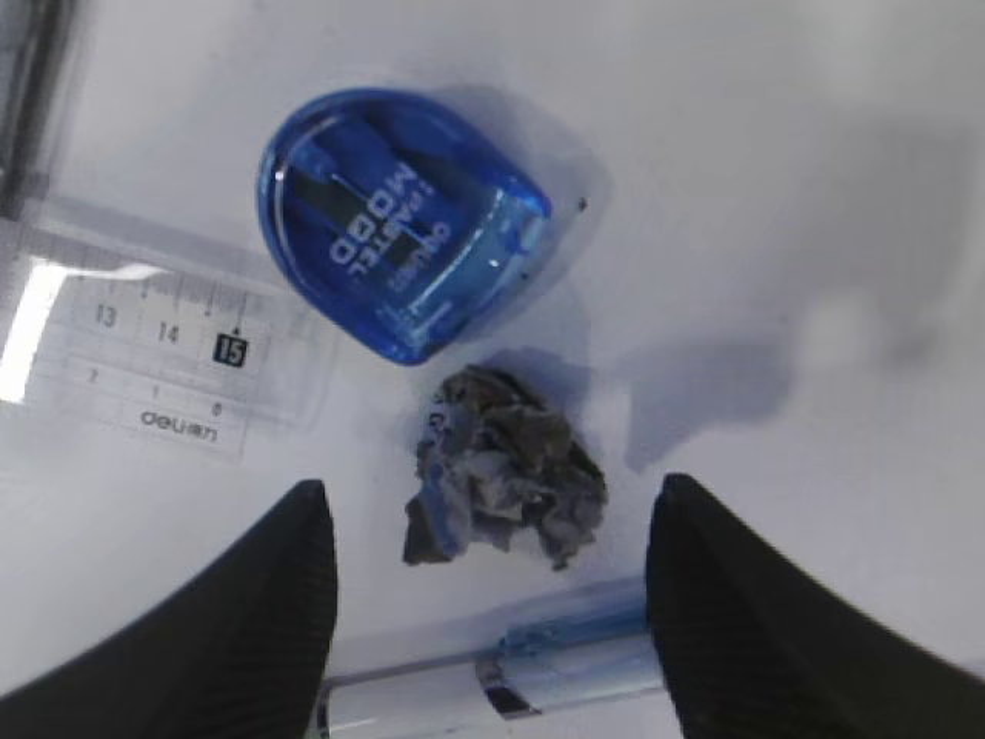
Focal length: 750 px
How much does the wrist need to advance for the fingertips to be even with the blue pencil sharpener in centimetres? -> 0.9 cm
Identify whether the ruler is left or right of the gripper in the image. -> Left
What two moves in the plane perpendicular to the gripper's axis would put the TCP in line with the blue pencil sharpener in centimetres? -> Left 1.2 cm, up 4.3 cm
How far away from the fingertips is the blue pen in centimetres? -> 4.6 cm
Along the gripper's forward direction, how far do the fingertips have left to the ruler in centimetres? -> 1.5 cm
